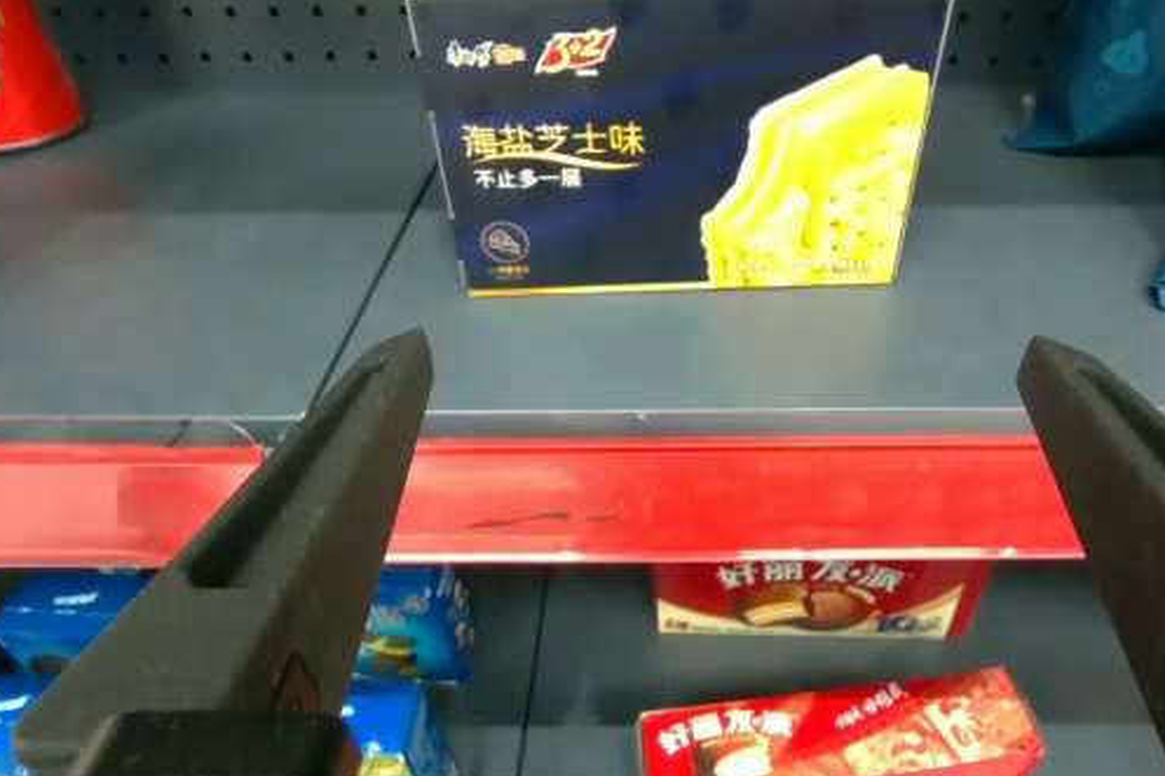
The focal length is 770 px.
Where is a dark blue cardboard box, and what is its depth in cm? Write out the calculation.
Location: (676, 104)
Edges: (435, 133), (927, 120)
Span in pixels = √((927 − 435)² + (133 − 120)²) = 492 px
True span ≈ 17.5 cm
Distance = focal length × true span ÷ span in pixels = 770 × 17.5 ÷ 492 = 27.4 cm
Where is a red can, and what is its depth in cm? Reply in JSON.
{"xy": [5, 99], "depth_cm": 36.7}
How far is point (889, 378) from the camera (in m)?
0.256
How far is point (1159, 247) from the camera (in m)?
0.321
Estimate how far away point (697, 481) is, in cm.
24.5
